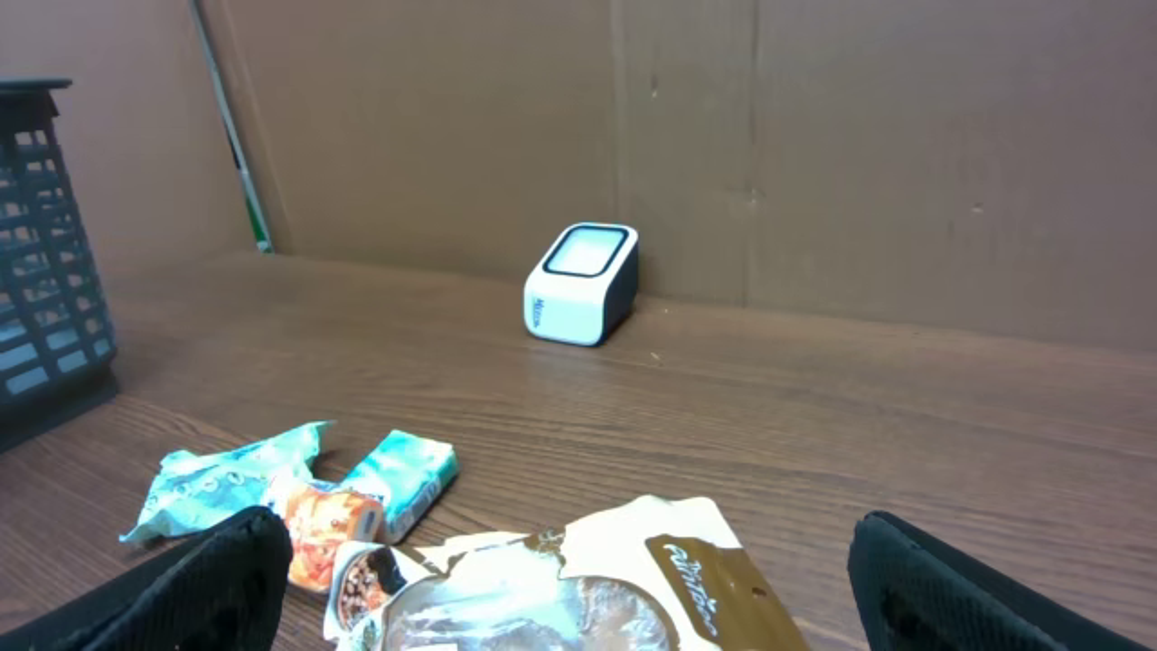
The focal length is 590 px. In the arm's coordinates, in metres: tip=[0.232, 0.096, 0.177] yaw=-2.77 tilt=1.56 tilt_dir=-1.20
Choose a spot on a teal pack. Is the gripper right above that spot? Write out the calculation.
Teal pack: at (404, 476)
Going straight down, the gripper lands: below the image
Gap right in the image ≈ -0.121 m
Gap up in the image ≈ 0.223 m
Image right, in the arm's axes = (cos(yaw), sin(yaw)) = (cos(-2.77), sin(-2.77)) = (-0.932, -0.363)
Image up, in the arm's axes = (-sin(yaw), cos(yaw)) = (0.363, -0.932)
Move = gap right × image right + gap up × image up = -0.121 × (-0.932, -0.363) + 0.223 × (0.363, -0.932) = (0.194, -0.164) m
Target = tip + move = (0.232, 0.096) + (0.194, -0.164) = (0.426, -0.068) m
Length of the move = √(0.194² + (-0.164)²) = 0.254 m
Lined up (within 0.02 m)? 0.254 ≥ 0.02, so no
